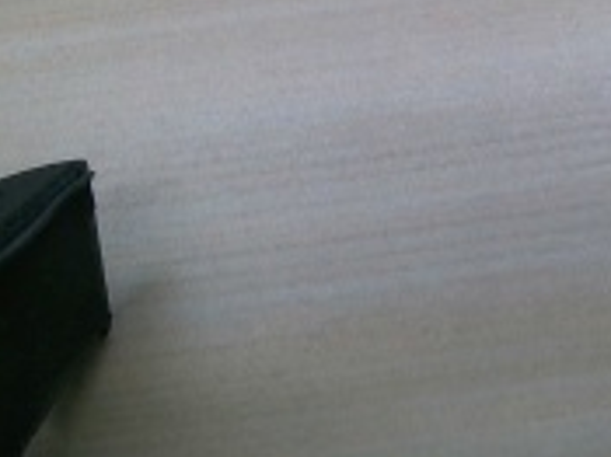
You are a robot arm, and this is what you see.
(1) Please identify which of the spot at (26, 361) and the spot at (595, 57) is nearest the camera. Reply in plain English.
Solution: Of the spot at (26, 361) and the spot at (595, 57), the one in front from the camera's view is the spot at (26, 361).
(2) Has the spot at (211, 350) got more than 20 centimeters of space between it and the camera?
Solution: no
(3) Measure the spot at (549, 78) to the spot at (396, 399), straight line. Roughly is fine. Reply in plain English.
Solution: Straight-line distance, the spot at (549, 78) to the spot at (396, 399): 5 centimeters.
(4) Guess how far the spot at (549, 78) is from the lens. Roughly is fine. Reply in plain English.
Solution: From where the picture was taken, the spot at (549, 78) is about 11 centimeters away.
